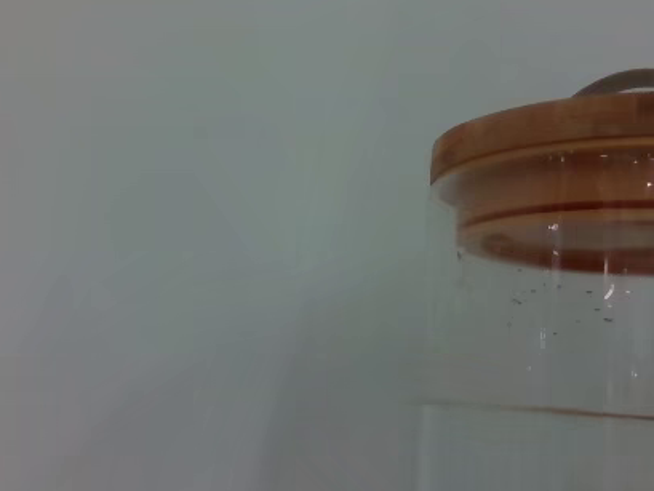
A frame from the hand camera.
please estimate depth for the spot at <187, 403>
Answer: About 395 millimeters.
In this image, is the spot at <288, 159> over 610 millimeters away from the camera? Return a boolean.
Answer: False
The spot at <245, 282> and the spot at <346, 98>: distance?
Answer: About 92 millimeters.
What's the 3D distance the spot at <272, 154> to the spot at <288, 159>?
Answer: About 7 millimeters.
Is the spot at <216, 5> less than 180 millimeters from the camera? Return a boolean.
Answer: False
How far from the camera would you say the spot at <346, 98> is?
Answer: About 424 millimeters.
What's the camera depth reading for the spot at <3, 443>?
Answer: About 385 millimeters.
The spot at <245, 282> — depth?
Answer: About 406 millimeters.
